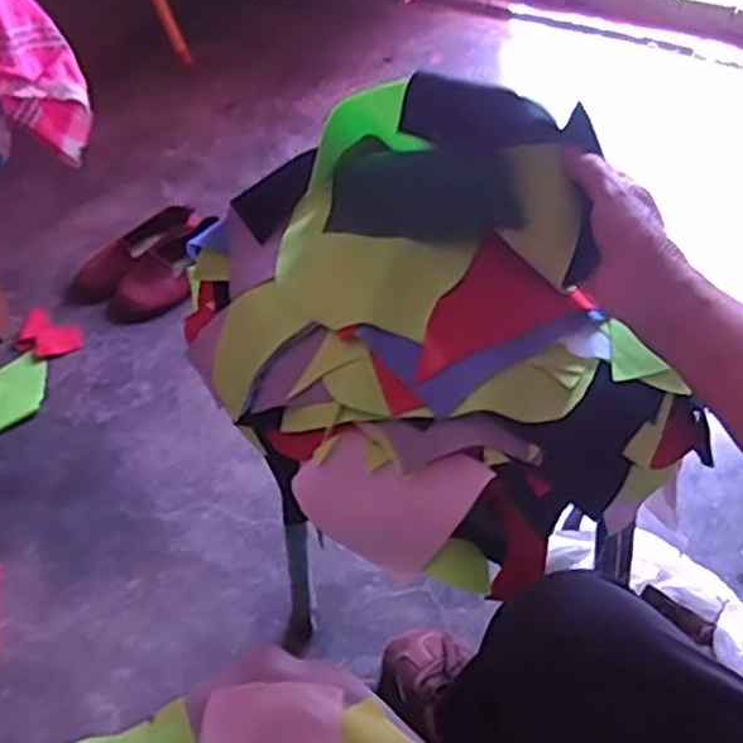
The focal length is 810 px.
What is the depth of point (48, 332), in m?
1.124
